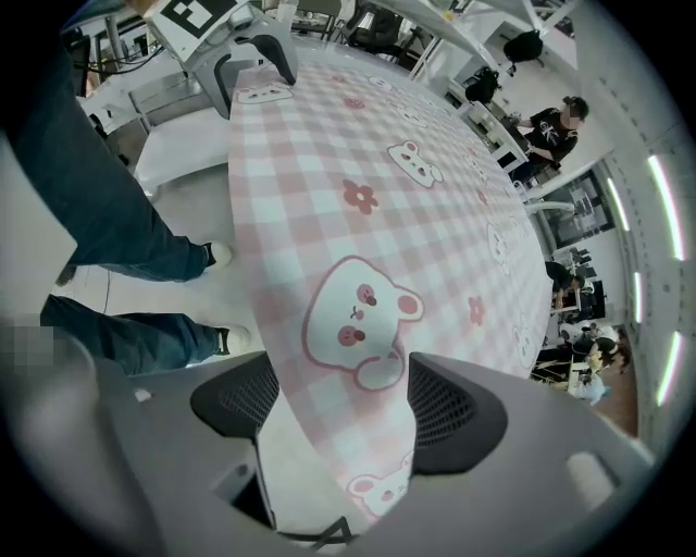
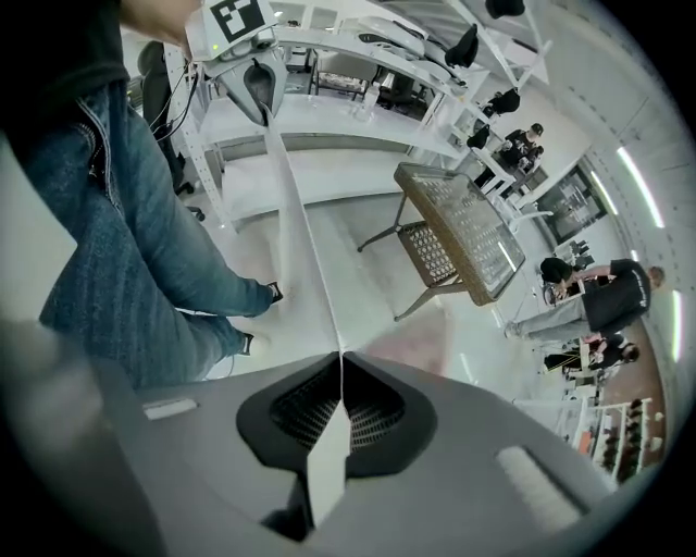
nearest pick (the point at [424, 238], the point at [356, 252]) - The point at [424, 238].
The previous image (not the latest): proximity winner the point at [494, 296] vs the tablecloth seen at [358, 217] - The tablecloth seen at [358, 217].
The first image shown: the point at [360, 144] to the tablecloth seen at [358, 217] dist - 10.5cm.
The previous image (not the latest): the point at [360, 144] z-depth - 15.5cm.
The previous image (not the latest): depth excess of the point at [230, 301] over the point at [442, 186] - 43.5cm.
